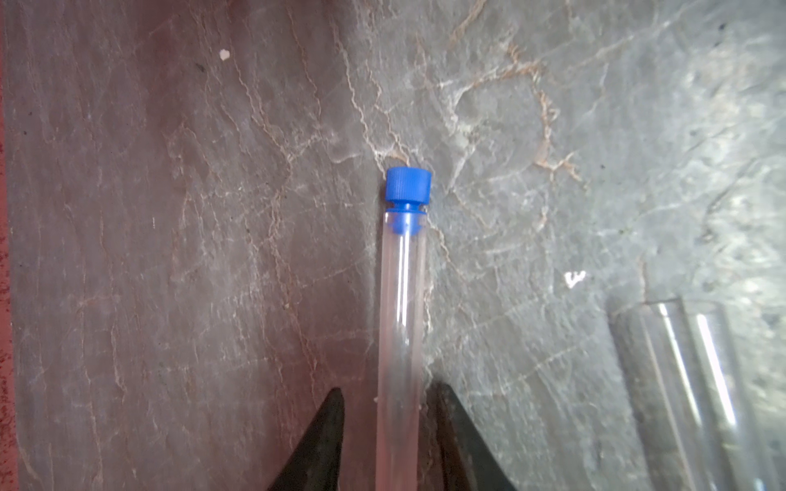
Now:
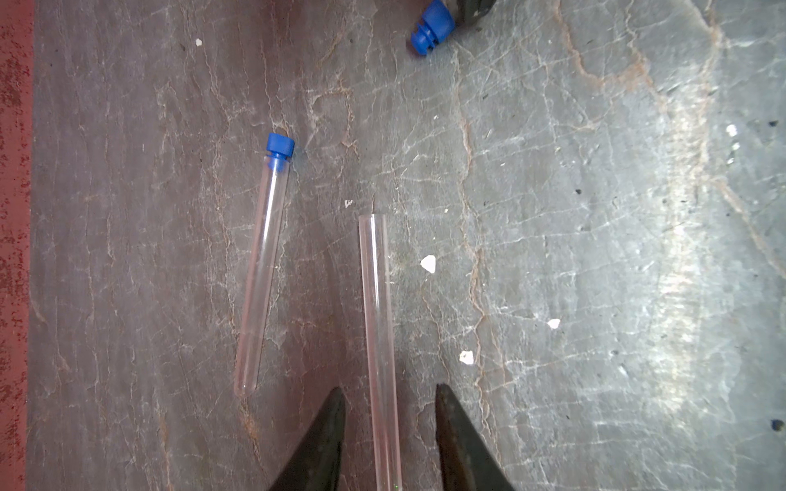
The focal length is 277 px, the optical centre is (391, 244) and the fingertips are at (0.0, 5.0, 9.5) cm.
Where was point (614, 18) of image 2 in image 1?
out of view
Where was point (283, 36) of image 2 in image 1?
[376, 6]
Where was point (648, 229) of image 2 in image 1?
out of view
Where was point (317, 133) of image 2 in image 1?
[473, 155]
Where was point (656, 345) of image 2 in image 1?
out of view
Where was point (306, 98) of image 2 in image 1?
[439, 97]
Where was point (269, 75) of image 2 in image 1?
[355, 75]
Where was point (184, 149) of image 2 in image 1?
[219, 217]
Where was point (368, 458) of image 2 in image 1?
out of view
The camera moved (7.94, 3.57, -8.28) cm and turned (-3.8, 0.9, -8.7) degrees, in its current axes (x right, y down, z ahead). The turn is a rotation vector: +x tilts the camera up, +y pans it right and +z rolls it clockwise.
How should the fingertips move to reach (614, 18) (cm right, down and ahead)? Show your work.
Match in image 1: out of view, so can't triangulate
Depth ≈ 12.1 cm
Right of the camera ≈ 9.8 cm
Down from the camera ≈ -9.3 cm
From the fingertips = (right, down, depth) - fingertips = (9.8, -9.3, 12.1) - (0.0, 5.0, 9.5) = (9.8, -14.3, 2.6) cm
If I closed now, would that point be between the fingertips? no
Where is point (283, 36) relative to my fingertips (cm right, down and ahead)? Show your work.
Match in image 1: (376, 6)
Lens distortion: small
Corrected for the turn = (376, 6) rotated by (3.8, -0.9, 8.7) degrees = (410, -28)
Parallax in x = 410 - 283 = 127 px
Pixels from centre = 410 - 391 = 19 px
Depth = (focal length × move right - pixels from centre × move ahead) / parallax = (277 × 7.94 - 19 × (-8.28)) / 127 = (2199.38 - (-157.32)) / 127 = 2356.7 / 127 = 18.6 cm
Right of the camera ≈ -7.2 cm
Down from the camera ≈ -13.1 cm
From the fingertips = (right, down, depth) - fingertips = (-7.2, -13.1, 18.6) - (0.0, 5.0, 9.5) = (-7.2, -18.1, 9.1) cm
If I closed now, would that point be between the fingertips? no
